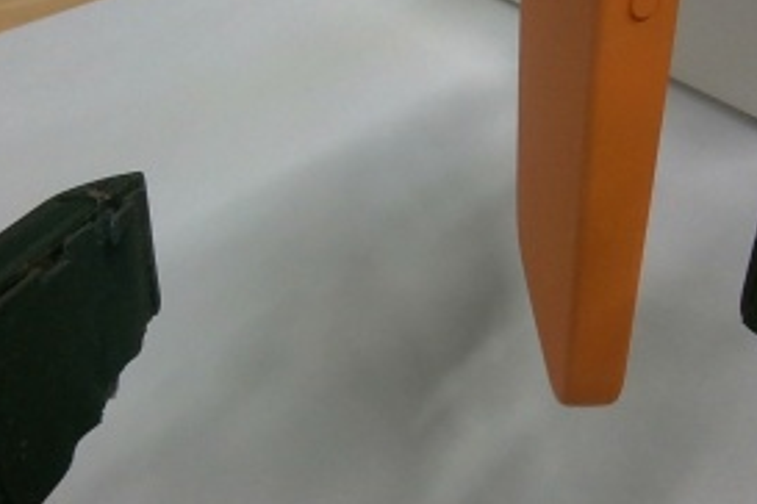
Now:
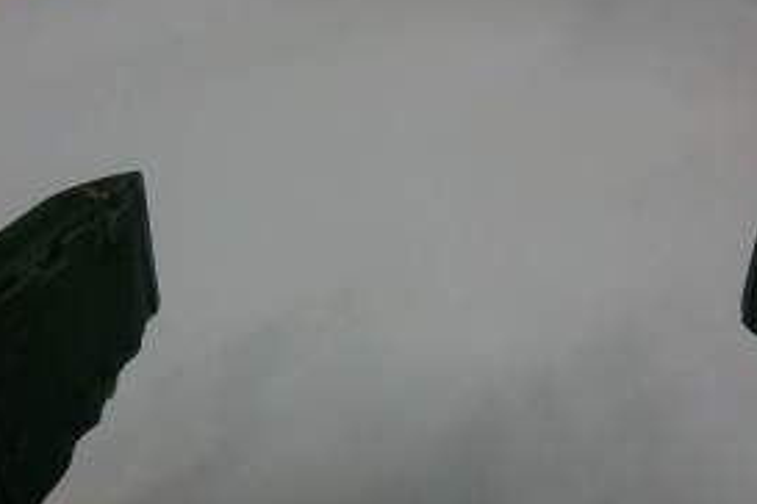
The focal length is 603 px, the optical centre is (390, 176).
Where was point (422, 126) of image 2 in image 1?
[153, 338]
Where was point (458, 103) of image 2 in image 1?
[203, 294]
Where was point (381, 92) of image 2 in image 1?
hidden
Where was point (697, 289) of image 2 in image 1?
out of view
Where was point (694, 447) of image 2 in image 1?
out of view
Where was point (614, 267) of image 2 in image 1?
out of view
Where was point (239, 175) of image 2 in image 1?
out of view
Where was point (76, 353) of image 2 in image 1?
on the gripper
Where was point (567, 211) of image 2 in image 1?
[301, 462]
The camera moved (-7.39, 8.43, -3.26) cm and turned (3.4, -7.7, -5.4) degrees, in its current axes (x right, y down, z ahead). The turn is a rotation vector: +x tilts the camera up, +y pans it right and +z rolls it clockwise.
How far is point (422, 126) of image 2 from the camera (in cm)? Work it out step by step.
Same point in image 1: (153, 338)
Lens distortion: small
Without the rotation = (153, 338) rotated by (-3.4, 7.7, 5.4) degrees = (224, 350)
Parallax in y = 350 - 126 = 224 px
Pixels from centre = 350 - 176 = 174 px
Depth = (focal length · move down - pixels from centre · move ahead) / parallax = (603 · 8.43 - 174 · (-3.26)) / 224 = (5083.29 - (-567.24)) / 224 = 5650.53 / 224 = 25.2 cm
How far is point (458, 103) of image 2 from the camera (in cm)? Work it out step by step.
Same point in image 1: (203, 294)
Lens distortion: small
Without the rotation = (203, 294) rotated by (-3.4, 7.7, 5.4) degrees = (275, 313)
Parallax in y = 313 - 103 = 210 px
Pixels from centre = 313 - 176 = 137 px
Depth = (focal length · move down - pixels from centre · move ahead) / parallax = (603 · 8.43 - 137 · (-3.26)) / 210 = (5083.29 - (-446.62)) / 210 = 5529.91 / 210 = 26.3 cm
